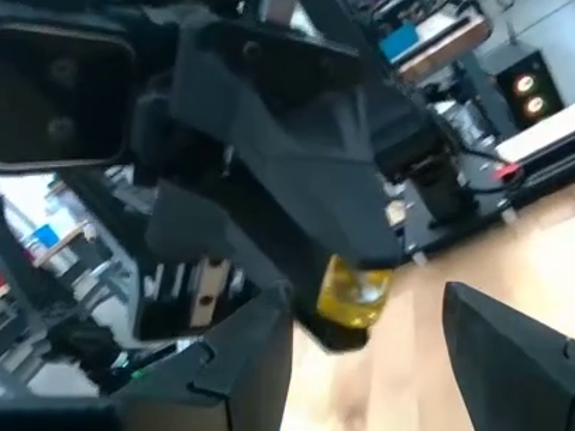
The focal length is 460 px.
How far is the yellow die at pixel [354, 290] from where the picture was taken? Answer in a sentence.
In camera coordinates, the yellow die at pixel [354, 290] has a depth of 98 mm.

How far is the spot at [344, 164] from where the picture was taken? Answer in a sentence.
In camera coordinates, the spot at [344, 164] has a depth of 113 mm.

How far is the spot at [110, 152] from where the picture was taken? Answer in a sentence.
In camera coordinates, the spot at [110, 152] has a depth of 151 mm.

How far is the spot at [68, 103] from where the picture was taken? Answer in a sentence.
In camera coordinates, the spot at [68, 103] has a depth of 139 mm.

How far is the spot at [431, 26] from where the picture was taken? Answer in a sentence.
In camera coordinates, the spot at [431, 26] has a depth of 1753 mm.

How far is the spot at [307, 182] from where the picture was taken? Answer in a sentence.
In camera coordinates, the spot at [307, 182] has a depth of 104 mm.

